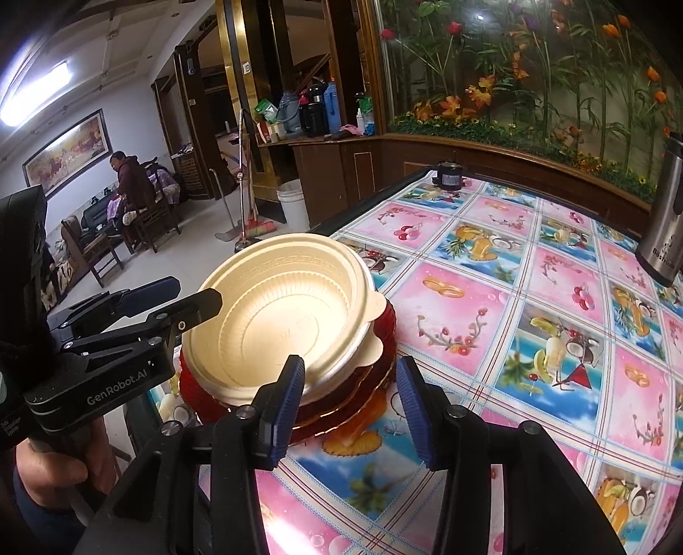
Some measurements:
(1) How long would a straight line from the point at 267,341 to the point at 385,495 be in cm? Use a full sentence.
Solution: The direct distance between the point at 267,341 and the point at 385,495 works out to 15.5 centimetres.
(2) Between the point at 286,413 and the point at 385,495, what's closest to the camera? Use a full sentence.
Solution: Measured from the camera, the closer of the point at 286,413 and the point at 385,495 is the point at 286,413.
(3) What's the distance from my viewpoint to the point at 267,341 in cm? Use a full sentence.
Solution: The point at 267,341 lies at roughly 21.0 centimetres from the camera.
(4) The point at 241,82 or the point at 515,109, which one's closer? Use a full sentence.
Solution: Between the point at 515,109 and the point at 241,82, the lens is nearest to the point at 515,109.
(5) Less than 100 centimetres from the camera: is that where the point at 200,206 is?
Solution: No
